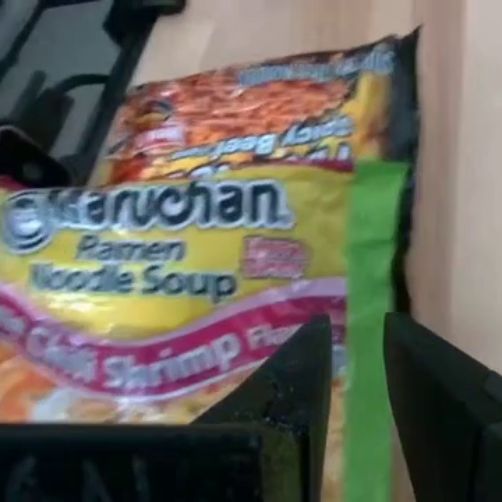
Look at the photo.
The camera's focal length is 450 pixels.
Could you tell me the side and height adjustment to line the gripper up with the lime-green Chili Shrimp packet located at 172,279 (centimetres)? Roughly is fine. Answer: left 5 cm, up 0 cm
